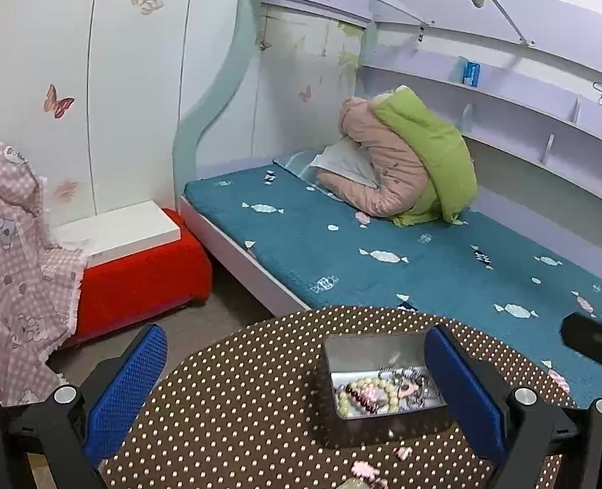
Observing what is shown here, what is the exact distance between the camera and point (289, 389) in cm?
32.5

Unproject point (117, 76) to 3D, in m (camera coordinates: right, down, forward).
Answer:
(-0.690, -0.631, 0.975)

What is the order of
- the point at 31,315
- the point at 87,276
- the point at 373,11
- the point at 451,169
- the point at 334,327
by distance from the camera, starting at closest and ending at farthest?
the point at 334,327, the point at 31,315, the point at 87,276, the point at 451,169, the point at 373,11

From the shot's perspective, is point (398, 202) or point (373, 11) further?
point (373, 11)

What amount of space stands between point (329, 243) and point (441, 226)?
0.569 metres

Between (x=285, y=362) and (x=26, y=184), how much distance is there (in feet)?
2.998

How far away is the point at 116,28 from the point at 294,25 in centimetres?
86.3

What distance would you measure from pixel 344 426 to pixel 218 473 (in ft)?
0.395

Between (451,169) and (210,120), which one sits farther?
(210,120)

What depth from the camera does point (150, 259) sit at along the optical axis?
3.519 ft

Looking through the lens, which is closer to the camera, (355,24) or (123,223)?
(123,223)

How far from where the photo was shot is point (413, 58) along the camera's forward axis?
5.058ft

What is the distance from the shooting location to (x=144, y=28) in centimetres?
94.2

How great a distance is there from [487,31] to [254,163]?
4.611ft

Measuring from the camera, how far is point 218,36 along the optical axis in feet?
3.797

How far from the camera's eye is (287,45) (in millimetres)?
1394

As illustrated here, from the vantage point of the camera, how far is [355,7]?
1.465m

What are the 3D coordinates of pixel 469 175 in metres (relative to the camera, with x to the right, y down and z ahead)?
(0.739, -0.297, 1.275)

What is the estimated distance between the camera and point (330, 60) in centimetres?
160.9

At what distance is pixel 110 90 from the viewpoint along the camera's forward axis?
984 mm

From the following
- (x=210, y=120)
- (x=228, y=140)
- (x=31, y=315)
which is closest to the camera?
(x=31, y=315)

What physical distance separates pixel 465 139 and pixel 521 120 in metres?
0.340

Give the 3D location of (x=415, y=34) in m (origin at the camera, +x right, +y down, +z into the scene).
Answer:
(0.650, -1.170, 1.482)
